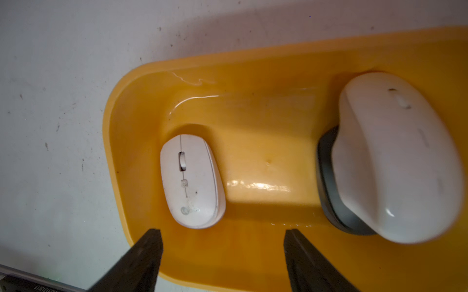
Question: What distance is the white mouse seen at <192, 184> from the robot's fingertips?
Answer: 7.5 centimetres

